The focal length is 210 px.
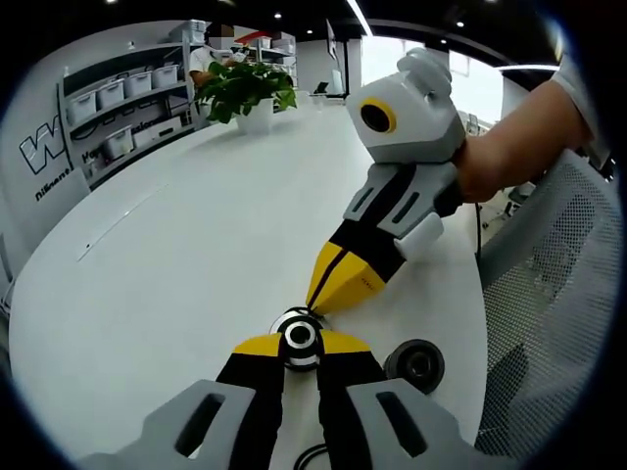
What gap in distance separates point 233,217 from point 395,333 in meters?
0.228

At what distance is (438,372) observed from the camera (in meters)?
0.094

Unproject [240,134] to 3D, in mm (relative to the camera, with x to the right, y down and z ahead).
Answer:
(-256, -388, 677)

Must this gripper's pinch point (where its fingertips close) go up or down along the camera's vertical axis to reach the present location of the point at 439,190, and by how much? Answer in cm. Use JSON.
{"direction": "up", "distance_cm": 8.8}

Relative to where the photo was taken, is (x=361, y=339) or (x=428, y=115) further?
(x=361, y=339)

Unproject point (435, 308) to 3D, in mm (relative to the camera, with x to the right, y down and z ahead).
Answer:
(109, 61, 149)

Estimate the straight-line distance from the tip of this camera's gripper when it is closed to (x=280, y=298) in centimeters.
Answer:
6.0

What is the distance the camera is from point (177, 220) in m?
0.264

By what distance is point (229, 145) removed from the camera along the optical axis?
568mm

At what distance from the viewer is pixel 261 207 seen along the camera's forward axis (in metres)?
0.275

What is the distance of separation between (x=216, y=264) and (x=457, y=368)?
24.0 centimetres

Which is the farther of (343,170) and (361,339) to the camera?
(343,170)

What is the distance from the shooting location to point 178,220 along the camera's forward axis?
0.264 metres

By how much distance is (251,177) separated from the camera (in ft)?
1.167

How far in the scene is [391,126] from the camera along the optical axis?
115 millimetres

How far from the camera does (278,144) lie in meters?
0.517

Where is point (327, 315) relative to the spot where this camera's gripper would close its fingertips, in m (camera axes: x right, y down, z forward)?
(0.011, 0.002, 0.038)

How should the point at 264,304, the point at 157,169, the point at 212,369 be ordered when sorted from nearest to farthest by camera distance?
the point at 212,369
the point at 264,304
the point at 157,169

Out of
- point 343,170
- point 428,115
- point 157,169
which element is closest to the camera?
point 428,115

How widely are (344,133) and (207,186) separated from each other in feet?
1.492

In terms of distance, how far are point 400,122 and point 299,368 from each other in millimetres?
169

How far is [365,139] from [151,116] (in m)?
2.942

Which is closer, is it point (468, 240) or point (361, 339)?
point (361, 339)

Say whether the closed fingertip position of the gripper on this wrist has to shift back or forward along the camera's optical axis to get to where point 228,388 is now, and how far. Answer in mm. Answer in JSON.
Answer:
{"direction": "back", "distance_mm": 62}

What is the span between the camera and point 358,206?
0.159 meters

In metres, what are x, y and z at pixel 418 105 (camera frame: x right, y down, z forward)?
(0.065, -0.079, 0.091)

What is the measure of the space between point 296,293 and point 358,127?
0.142 meters
